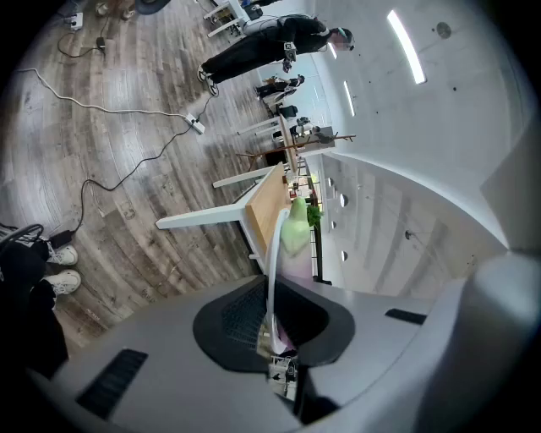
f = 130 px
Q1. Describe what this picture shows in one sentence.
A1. A sideways fisheye view shows a large room with a grey wood-look floor, wooden-topped tables with white legs, cables on the floor, people in dark clothes, and a grey and black device in the foreground.

Q2. Distance from camera to the point at x=284, y=128 minus distance to the table at pixel x=265, y=208: what is it?
A2. 1.09 m

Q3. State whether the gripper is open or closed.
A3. Can't tell for sure

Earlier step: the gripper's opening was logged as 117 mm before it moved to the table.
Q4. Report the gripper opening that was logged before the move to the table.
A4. The logged gripper opening was 117 mm.

Q5. What's the depth of the point at x=309, y=123 in this frame?
A5. 3.52 m

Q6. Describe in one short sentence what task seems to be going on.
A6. A gripper seems to be handling something at a table with a pale green item on it, though the exact task is unclear.

